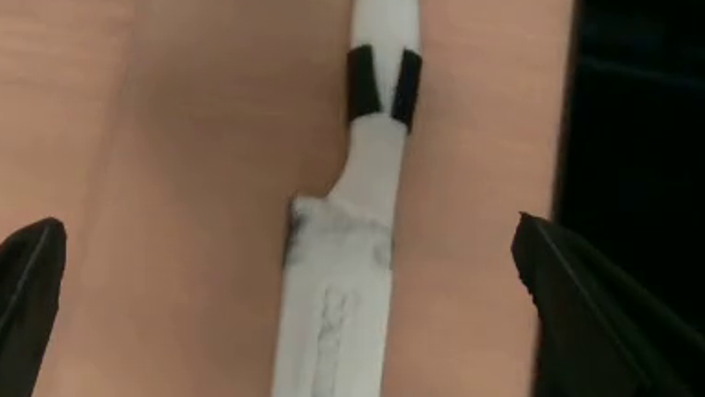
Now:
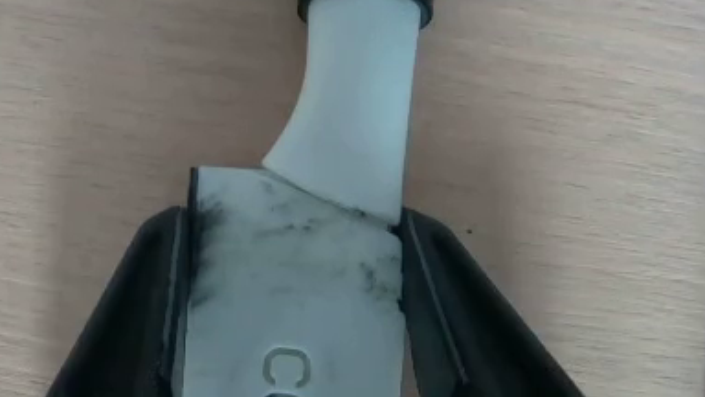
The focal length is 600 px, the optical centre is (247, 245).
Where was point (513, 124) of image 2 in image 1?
[443, 183]
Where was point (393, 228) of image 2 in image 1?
[382, 229]
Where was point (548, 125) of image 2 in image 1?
[461, 185]
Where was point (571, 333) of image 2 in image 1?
[471, 288]
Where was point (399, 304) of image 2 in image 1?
[384, 263]
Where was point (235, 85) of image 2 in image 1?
[306, 159]
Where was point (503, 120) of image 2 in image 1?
[439, 182]
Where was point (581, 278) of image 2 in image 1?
[476, 261]
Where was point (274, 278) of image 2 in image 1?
[326, 248]
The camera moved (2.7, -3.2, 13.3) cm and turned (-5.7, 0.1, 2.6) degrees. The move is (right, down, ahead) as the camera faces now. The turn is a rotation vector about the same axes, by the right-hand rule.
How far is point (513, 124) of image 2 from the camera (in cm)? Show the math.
Match in image 1: (443, 183)
Lens distortion: small
With the camera's turn undone = (443, 183) rotated by (5.7, -0.1, -2.6) degrees = (441, 113)
Disparity in x = 441 − 513 = -72 px
Pixels from centre = 441 − 247 = 194 px
Depth = (focal length × move right − pixels from centre × move ahead) / disparity = (600 × 2.7 − 194 × 13.3) / (-72) = (1620 − 2580.2) / (-72) = -960.2 / (-72) = 13.3 cm
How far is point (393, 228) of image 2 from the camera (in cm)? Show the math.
Match in image 1: (382, 229)
Lens distortion: small
With the camera's turn undone = (382, 229) rotated by (5.7, -0.1, -2.6) degrees = (380, 163)
Disparity in y = 163 − 228 = -65 px
Pixels from centre = 163 − 245 = -82 px
Depth = (focal length × move down − pixels from centre × move ahead) / disparity = (600 × (-3.2) − (-82) × 13.3) / (-65) = (-1920 − (-1090.6)) / (-65) = -829.4 / (-65) = 12.8 cm
